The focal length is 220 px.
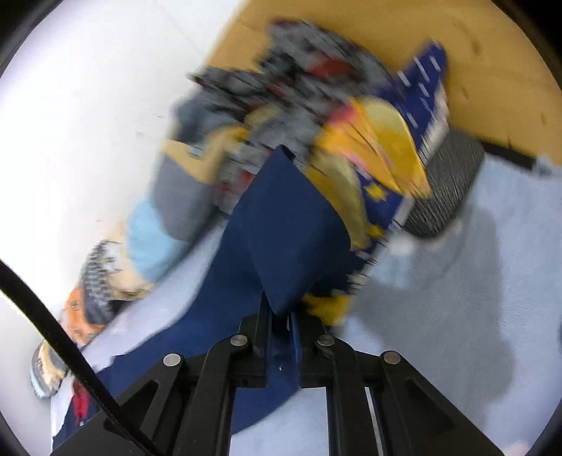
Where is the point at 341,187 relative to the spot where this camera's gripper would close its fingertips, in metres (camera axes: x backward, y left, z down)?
(-0.039, -0.052, -0.081)

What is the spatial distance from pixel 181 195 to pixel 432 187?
37.2 cm

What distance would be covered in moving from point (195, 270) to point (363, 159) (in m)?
0.339

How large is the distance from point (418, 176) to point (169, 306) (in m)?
0.422

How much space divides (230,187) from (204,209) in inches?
3.71

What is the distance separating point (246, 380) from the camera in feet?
0.210

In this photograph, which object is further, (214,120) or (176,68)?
(176,68)

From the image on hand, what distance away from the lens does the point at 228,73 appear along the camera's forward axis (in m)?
0.291

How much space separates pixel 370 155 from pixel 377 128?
0.032 m

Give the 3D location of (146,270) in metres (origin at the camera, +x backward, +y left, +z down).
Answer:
(-0.404, 0.283, 0.064)

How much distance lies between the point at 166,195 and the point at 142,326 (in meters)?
0.280

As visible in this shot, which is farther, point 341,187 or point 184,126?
point 184,126

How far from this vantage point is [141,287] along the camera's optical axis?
416 millimetres

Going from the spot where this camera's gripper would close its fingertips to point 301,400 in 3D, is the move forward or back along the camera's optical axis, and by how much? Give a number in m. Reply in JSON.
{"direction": "forward", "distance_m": 0.023}

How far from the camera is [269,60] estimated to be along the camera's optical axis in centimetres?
26.0

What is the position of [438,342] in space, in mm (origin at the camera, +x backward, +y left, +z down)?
(-118, -124, 78)

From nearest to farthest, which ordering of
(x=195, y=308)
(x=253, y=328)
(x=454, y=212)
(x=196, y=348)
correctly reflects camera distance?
1. (x=253, y=328)
2. (x=454, y=212)
3. (x=196, y=348)
4. (x=195, y=308)

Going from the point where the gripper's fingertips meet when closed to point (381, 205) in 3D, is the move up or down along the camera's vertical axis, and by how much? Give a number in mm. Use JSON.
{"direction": "up", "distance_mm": 65}

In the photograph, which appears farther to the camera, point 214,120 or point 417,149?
point 214,120

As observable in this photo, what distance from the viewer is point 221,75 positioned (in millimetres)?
287

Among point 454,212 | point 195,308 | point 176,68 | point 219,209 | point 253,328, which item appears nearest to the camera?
point 253,328

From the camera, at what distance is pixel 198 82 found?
293 millimetres

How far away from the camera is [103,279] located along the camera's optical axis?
39.9 centimetres

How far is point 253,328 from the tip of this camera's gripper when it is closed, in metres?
0.044

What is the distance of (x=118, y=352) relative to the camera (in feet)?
1.181

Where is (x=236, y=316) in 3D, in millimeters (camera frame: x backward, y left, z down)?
(-232, 46, 86)

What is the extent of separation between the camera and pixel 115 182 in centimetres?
78.6
